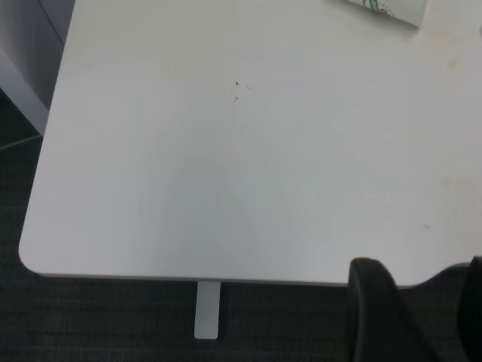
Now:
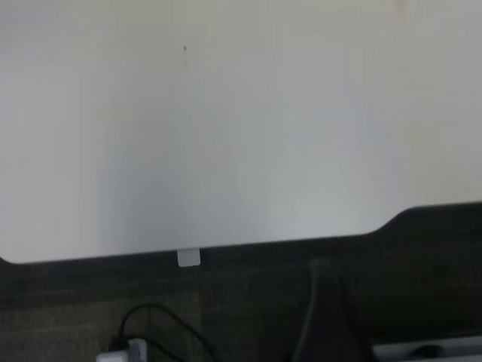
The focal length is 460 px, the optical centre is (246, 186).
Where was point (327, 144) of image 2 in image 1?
[371, 185]
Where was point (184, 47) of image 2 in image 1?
[236, 84]
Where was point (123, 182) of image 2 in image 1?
[158, 202]
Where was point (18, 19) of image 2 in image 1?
[83, 47]
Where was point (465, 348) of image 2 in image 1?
out of view
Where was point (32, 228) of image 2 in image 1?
[59, 237]
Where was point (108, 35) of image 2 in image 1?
[164, 67]
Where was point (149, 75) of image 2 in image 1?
[198, 105]
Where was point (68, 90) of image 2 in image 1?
[119, 111]
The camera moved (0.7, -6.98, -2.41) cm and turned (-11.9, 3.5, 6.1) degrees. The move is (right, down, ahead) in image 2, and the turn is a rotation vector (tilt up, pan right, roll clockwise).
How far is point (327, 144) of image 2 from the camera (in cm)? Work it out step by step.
In image 1: (371, 185)
Lens distortion: small
Corrected for the turn = (371, 185) rotated by (11.9, -3.5, -6.1) degrees = (338, 77)
Shift in y = 77 − 144 = -67 px
Pixels from centre = 77 − 186 = -109 px
Depth = (focal length × move down − pixels from centre × move ahead) / shift = (460 × (-6.98) − (-109) × (-2.41)) / (-67) = (-3210.8 − 262.69) / (-67) = -3473.49 / (-67) = 51.8 cm
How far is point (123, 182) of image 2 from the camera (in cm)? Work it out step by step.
In image 1: (158, 202)
Lens distortion: small
Corrected for the turn = (158, 202) rotated by (11.9, -3.5, -6.1) degrees = (124, 116)
Shift in y = 116 − 182 = -66 px
Pixels from centre = 116 − 186 = -70 px
Depth = (focal length × move down − pixels from centre × move ahead) / shift = (460 × (-6.98) − (-70) × (-2.41)) / (-66) = (-3210.8 − 168.7) / (-66) = -3379.5 / (-66) = 51.2 cm
